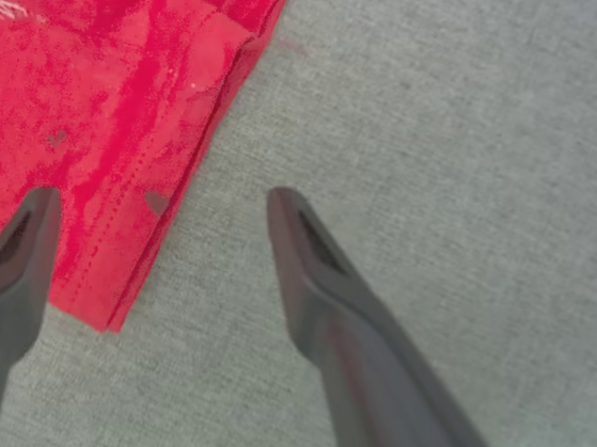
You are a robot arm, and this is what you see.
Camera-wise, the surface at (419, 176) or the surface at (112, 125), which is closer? the surface at (112, 125)
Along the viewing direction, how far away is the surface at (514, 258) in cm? approximately 19.0 centimeters
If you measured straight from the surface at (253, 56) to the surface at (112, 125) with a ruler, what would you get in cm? approximately 4.8 centimeters
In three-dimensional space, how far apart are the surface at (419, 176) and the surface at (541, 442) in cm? approximately 9.8 centimeters
